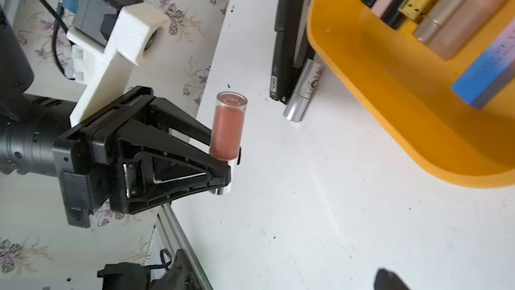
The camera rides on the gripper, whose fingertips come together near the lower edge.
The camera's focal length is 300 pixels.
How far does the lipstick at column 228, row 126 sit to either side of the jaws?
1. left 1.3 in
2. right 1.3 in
1
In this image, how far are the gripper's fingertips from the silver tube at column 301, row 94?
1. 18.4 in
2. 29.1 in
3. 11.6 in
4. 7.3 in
3
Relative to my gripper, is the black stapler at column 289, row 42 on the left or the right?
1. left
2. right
2
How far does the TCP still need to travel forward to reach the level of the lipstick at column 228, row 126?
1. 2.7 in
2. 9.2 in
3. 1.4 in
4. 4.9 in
4
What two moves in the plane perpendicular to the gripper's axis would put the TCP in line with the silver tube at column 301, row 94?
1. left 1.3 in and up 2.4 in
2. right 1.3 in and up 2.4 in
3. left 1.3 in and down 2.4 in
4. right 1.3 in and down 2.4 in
4
